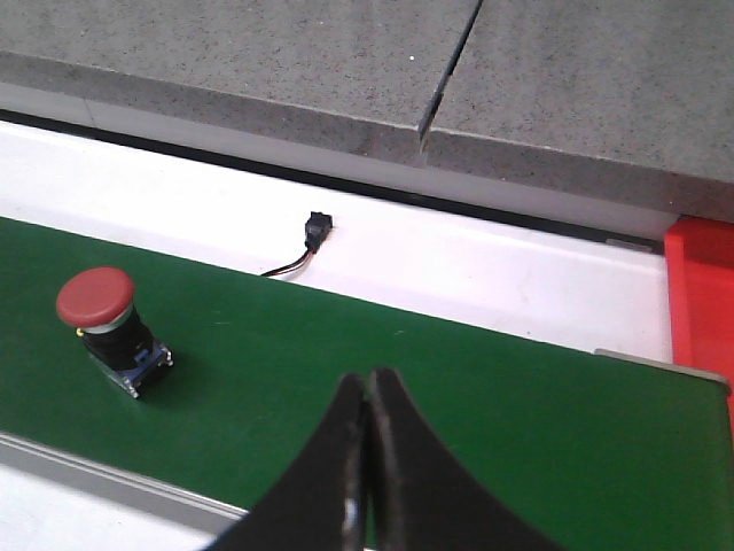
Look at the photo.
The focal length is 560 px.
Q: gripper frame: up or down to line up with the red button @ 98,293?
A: down
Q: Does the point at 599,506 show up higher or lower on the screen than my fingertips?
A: lower
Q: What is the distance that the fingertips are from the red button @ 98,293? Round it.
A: 21 centimetres
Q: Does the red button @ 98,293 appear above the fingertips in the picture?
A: yes
